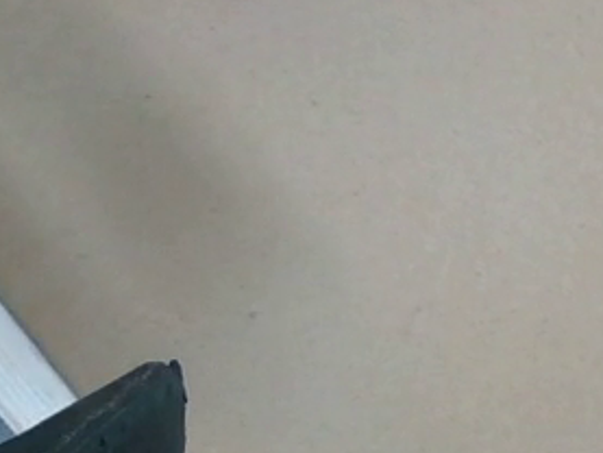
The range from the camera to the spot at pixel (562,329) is 29.3cm.
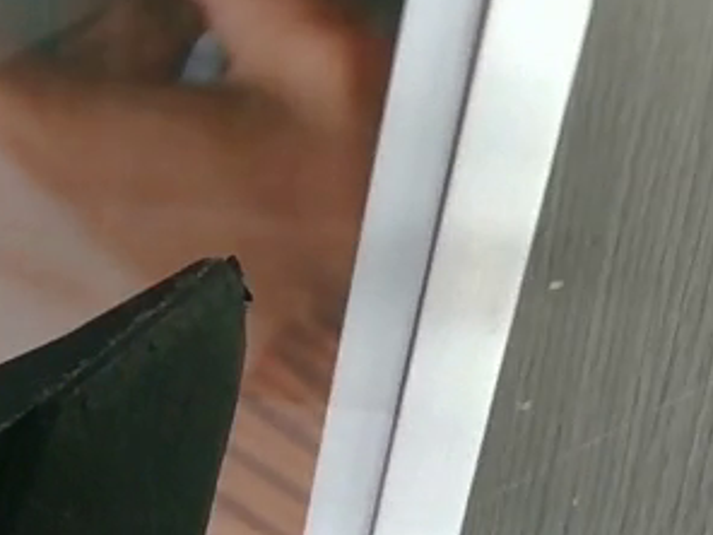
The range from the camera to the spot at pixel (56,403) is 9.8cm.
